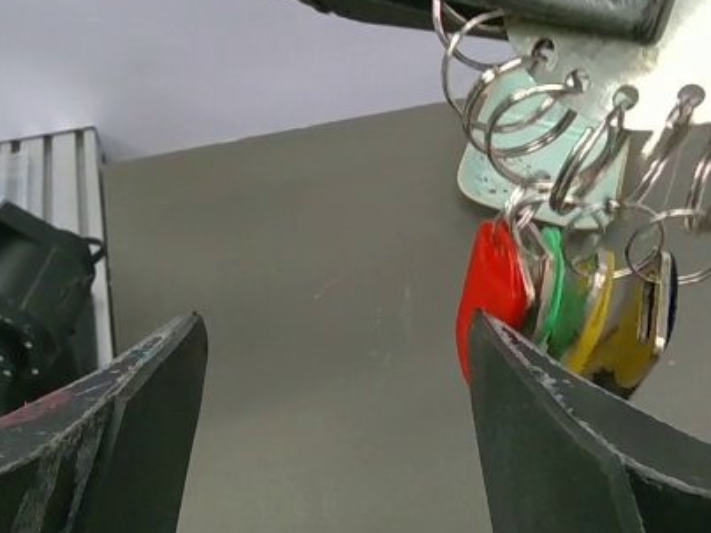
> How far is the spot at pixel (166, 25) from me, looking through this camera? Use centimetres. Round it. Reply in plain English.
The spot at pixel (166, 25) has a depth from the camera of 62 centimetres.
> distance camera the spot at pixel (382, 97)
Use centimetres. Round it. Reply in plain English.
By my estimate, the spot at pixel (382, 97) is 74 centimetres from the camera.
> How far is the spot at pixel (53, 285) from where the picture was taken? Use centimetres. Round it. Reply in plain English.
The image puts the spot at pixel (53, 285) at a depth of 37 centimetres.
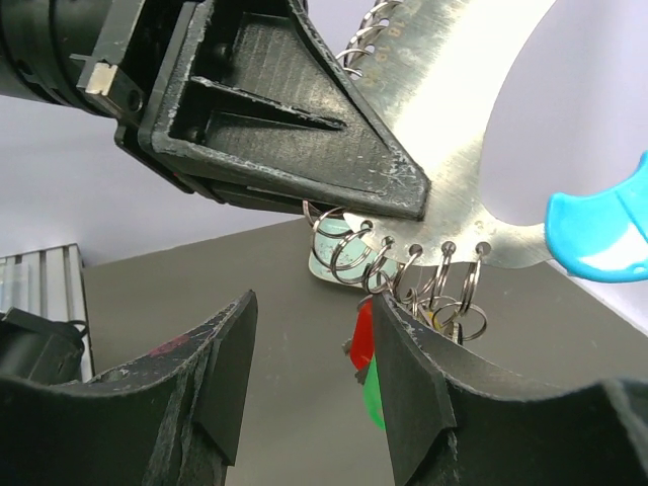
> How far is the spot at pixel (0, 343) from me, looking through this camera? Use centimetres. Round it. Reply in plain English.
The spot at pixel (0, 343) has a depth from the camera of 30 centimetres.
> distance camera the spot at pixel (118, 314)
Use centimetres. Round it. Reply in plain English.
By my estimate, the spot at pixel (118, 314) is 51 centimetres from the camera.
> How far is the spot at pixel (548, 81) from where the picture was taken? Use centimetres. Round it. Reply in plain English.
The image puts the spot at pixel (548, 81) at a depth of 65 centimetres.
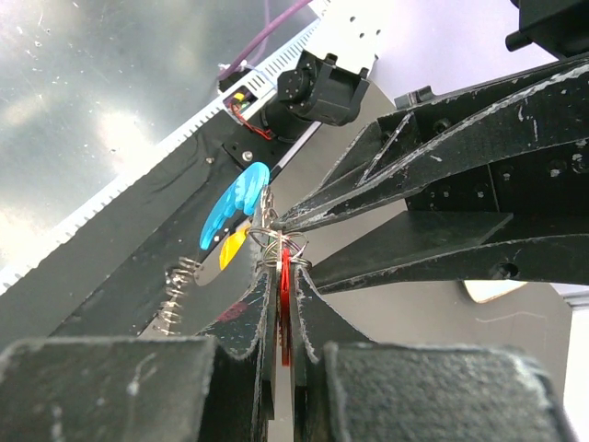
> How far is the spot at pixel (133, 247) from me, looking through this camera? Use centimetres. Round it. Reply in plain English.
The spot at pixel (133, 247) has a depth from the camera of 38 centimetres.
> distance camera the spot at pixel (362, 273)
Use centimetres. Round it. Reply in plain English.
By my estimate, the spot at pixel (362, 273) is 14 centimetres from the camera.
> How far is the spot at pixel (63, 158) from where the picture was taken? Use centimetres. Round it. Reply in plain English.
The image puts the spot at pixel (63, 158) at a depth of 36 centimetres.
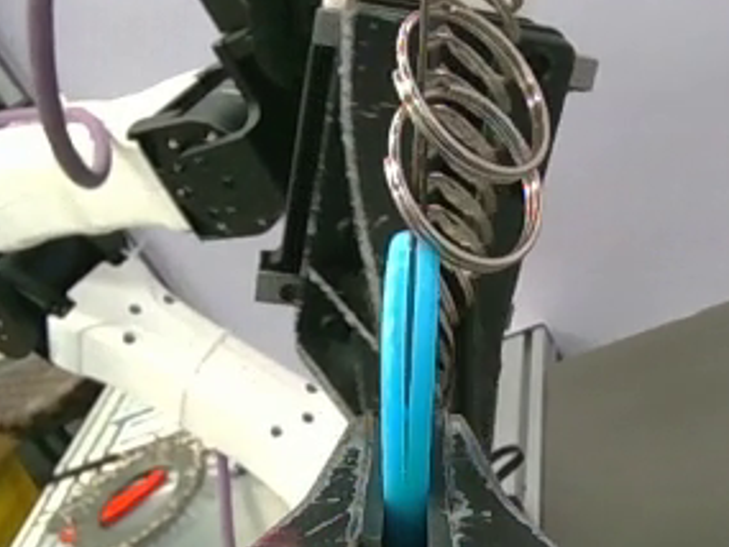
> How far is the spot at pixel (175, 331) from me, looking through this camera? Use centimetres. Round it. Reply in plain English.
The spot at pixel (175, 331) has a depth from the camera of 58 centimetres.
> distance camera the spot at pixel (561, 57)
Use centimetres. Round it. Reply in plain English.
By my estimate, the spot at pixel (561, 57) is 26 centimetres from the camera.
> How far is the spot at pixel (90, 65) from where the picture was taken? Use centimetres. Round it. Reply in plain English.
The image puts the spot at pixel (90, 65) at a depth of 80 centimetres.
